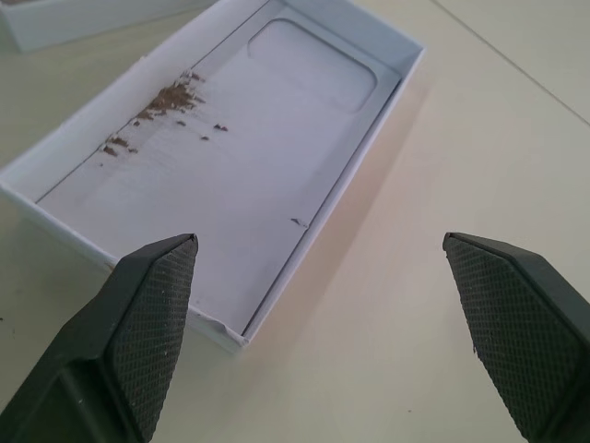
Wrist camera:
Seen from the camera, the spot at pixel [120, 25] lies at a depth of 8.3 in.
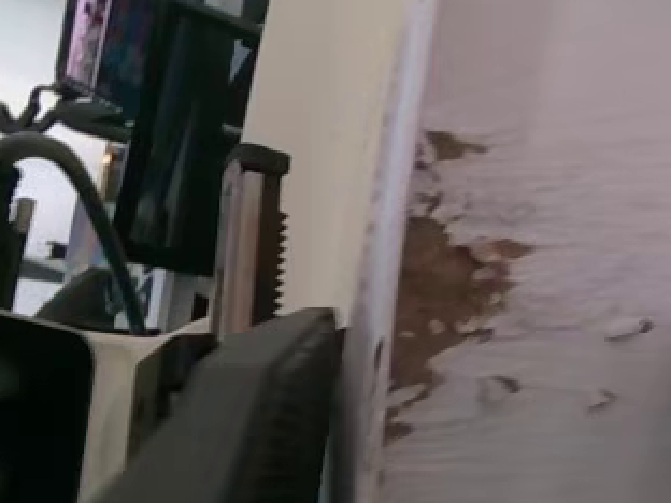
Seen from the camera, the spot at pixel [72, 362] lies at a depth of 7.1 in.
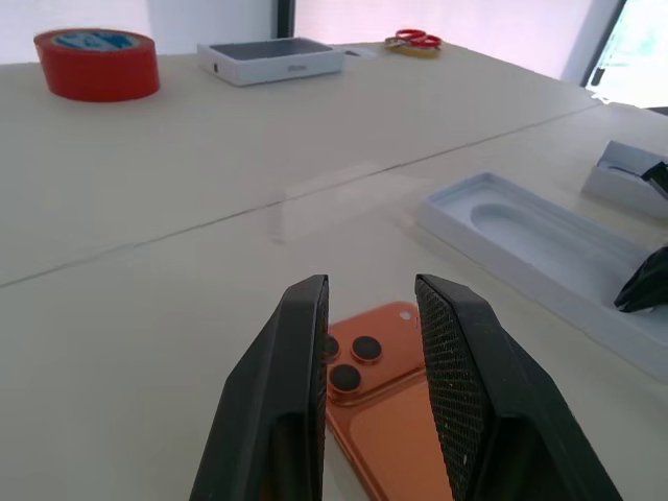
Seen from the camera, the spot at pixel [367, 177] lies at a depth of 14.1 in.
